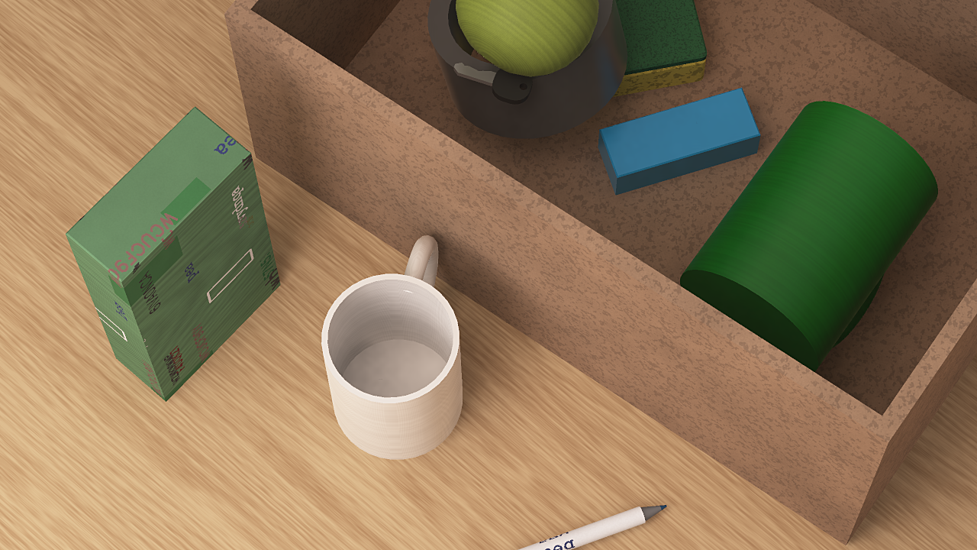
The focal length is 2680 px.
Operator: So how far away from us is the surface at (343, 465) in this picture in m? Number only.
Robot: 1.39
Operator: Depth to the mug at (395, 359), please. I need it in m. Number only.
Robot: 1.41
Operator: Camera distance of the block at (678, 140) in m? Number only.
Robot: 1.43
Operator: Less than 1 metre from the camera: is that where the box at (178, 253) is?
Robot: No.
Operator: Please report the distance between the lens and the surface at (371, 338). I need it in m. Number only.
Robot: 1.40
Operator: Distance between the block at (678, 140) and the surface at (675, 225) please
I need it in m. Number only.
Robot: 0.05
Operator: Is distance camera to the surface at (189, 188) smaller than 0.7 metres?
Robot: No.
